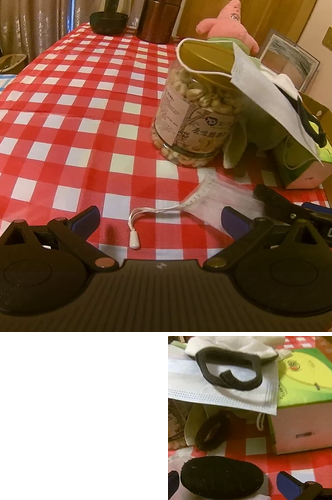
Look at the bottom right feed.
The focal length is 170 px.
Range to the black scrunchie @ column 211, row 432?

22.6 cm

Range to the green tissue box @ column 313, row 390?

13.7 cm

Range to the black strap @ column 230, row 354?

15.1 cm

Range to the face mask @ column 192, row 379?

15.2 cm

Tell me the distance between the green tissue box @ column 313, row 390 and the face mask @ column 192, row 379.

11.4 cm

